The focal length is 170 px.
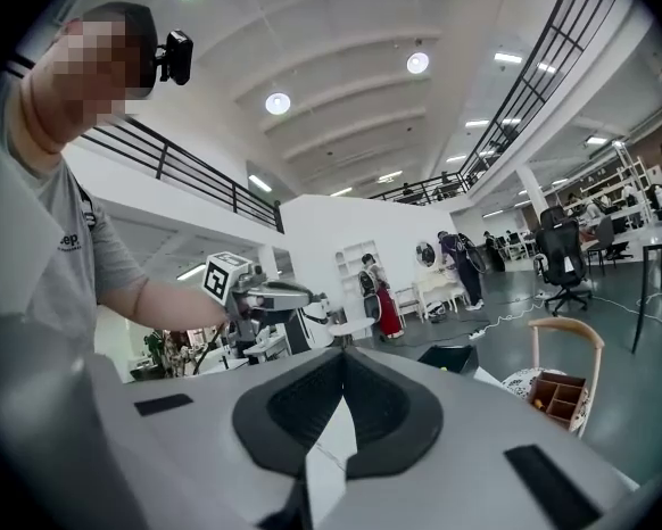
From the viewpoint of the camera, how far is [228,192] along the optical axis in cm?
296.8

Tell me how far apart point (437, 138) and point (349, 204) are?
15.342ft

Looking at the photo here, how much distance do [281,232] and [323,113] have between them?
12.539ft

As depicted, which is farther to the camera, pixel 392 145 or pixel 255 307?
pixel 392 145

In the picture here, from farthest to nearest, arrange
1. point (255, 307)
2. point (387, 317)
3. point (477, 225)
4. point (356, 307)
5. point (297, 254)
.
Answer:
point (477, 225)
point (297, 254)
point (356, 307)
point (387, 317)
point (255, 307)

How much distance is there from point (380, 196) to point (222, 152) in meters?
4.614

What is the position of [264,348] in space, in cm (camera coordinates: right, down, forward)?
(-105.5, 130.2, 248.2)

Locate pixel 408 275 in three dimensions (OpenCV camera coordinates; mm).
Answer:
(1601, 227, 3316)

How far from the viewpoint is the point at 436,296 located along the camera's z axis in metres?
2.942

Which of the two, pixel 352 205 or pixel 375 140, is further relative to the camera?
pixel 375 140

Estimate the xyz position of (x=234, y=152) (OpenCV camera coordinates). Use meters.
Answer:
(-2.255, -2.552, 3.312)

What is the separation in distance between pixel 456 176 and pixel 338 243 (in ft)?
15.715

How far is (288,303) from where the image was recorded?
0.268 meters

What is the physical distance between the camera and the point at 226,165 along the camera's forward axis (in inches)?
120.40

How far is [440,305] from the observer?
2.761 m

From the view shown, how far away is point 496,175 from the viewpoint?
8.942 feet

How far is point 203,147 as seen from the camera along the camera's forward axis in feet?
7.928

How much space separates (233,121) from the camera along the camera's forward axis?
3.179 meters

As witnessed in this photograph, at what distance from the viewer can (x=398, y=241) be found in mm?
3430

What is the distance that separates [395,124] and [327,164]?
9.757ft

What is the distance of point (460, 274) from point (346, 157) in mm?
5954

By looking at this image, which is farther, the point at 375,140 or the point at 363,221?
the point at 375,140

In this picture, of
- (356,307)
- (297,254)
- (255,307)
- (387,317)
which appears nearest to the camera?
(255,307)
